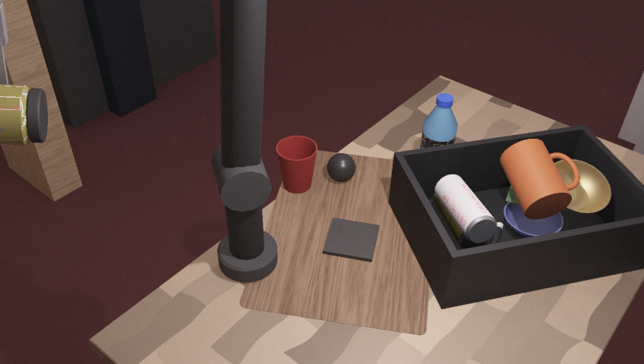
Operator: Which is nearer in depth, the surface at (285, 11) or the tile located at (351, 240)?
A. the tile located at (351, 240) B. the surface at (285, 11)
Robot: A
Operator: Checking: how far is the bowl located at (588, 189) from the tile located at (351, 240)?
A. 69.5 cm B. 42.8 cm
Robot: B
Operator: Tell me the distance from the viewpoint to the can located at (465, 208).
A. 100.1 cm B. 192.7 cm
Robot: A
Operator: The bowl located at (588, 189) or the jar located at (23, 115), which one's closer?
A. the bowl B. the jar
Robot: B
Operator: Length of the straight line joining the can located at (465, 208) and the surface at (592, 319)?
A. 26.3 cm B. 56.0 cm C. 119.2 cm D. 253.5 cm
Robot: A
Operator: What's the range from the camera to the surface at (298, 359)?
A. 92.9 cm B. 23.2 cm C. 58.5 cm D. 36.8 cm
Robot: A
